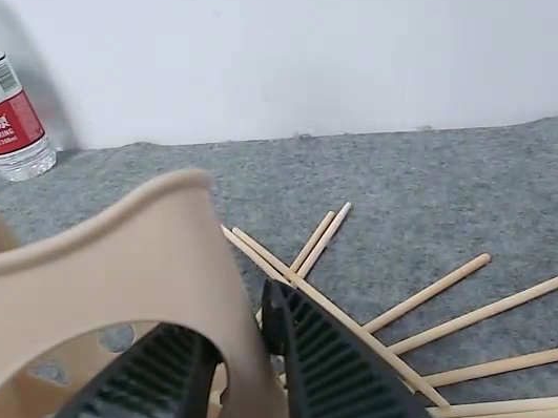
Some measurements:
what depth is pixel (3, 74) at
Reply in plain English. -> Estimated at 495 mm.
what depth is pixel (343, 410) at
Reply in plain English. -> Estimated at 87 mm.
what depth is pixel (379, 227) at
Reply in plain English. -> Estimated at 369 mm.
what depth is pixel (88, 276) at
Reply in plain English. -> Estimated at 100 mm.
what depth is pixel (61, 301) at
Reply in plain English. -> Estimated at 100 mm.
